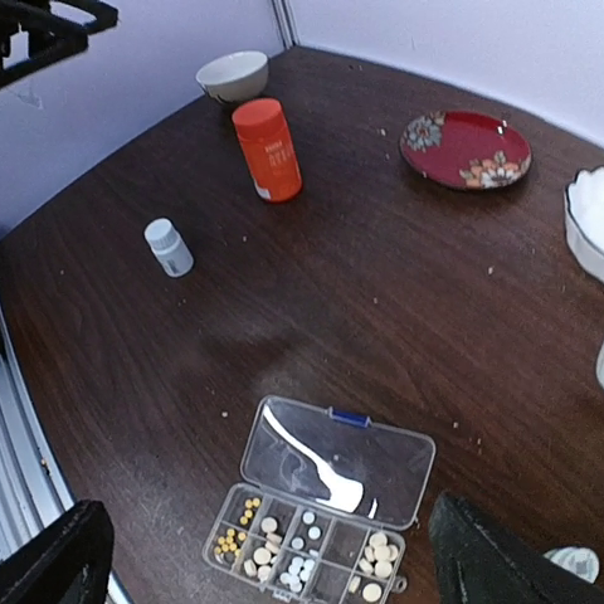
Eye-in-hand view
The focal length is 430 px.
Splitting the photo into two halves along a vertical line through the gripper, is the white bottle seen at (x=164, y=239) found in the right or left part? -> left
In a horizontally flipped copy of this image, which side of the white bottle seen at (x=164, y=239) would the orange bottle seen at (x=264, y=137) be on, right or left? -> left
